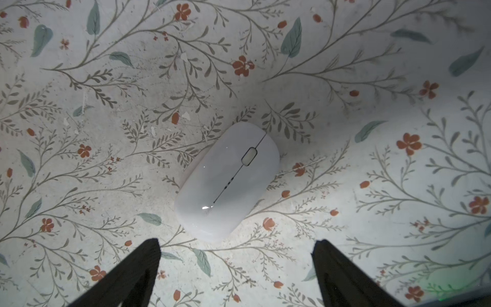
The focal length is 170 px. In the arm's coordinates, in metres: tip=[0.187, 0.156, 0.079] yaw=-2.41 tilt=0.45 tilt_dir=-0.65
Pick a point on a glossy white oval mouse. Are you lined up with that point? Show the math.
Glossy white oval mouse: pixel (229, 179)
Spot straight below the gripper: (245, 213)
Gap right in the image ~ -0.013 m
Gap up in the image ~ 0.027 m
Image right, in the arm's axes = (cos(yaw), sin(yaw)) = (cos(-2.41), sin(-2.41)) = (-0.744, -0.668)
Image up, in the arm's axes = (-sin(yaw), cos(yaw)) = (0.668, -0.744)
Move = gap right * image right + gap up * image up = -0.013 * (-0.744, -0.668) + 0.027 * (0.668, -0.744) = (0.028, -0.011) m
Target = tip + move = (0.187, 0.156) + (0.028, -0.011) = (0.215, 0.145) m
Distance to move = sqrt(0.028**2 + (-0.011)**2) = 0.030 m
Lined up (within 0.02 m)? 0.030 >= 0.02, so no
